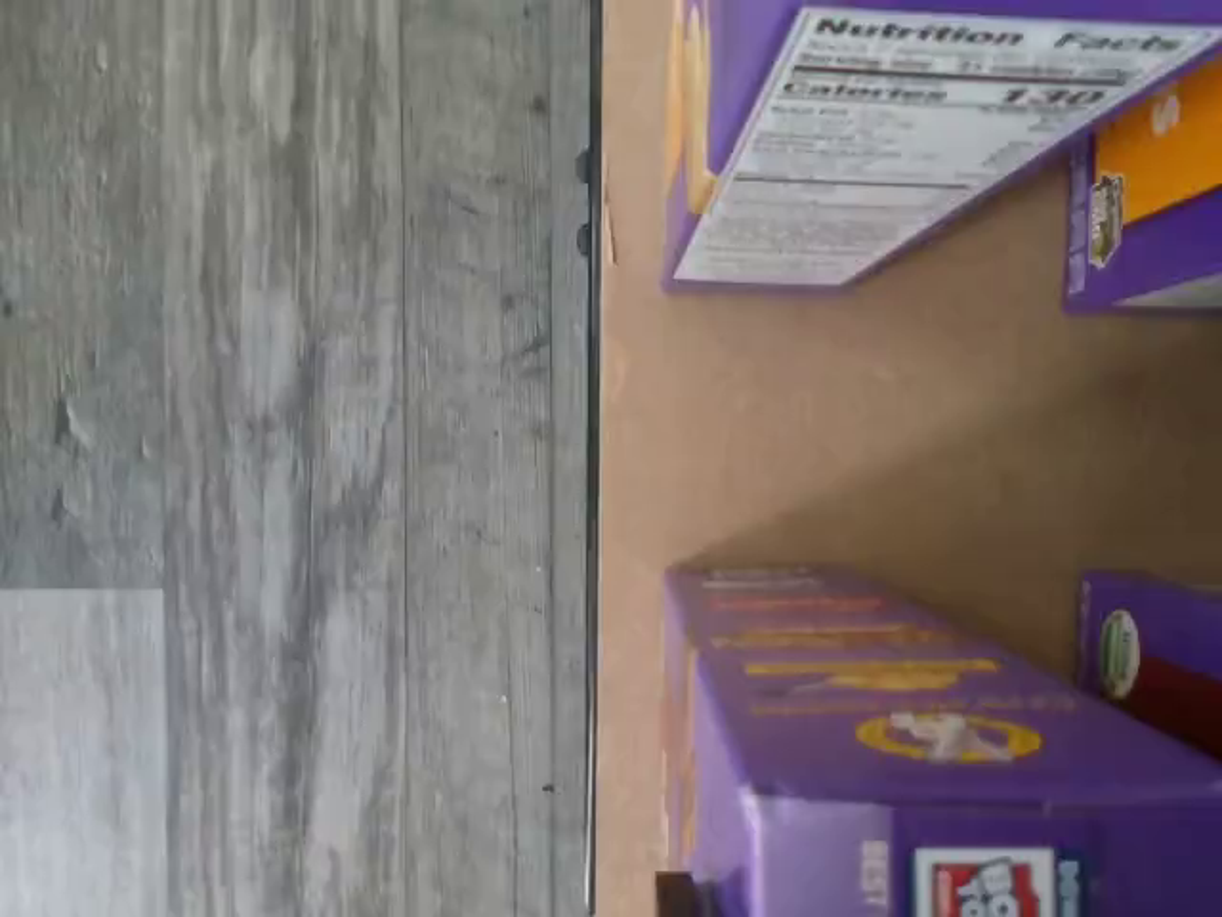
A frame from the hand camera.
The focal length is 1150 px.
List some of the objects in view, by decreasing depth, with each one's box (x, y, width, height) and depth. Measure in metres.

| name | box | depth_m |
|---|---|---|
| purple cardboard box | [1077, 571, 145, 187] | 0.271 |
| purple cardboard box | [1065, 59, 157, 256] | 0.257 |
| purple cardboard box | [664, 0, 558, 288] | 0.156 |

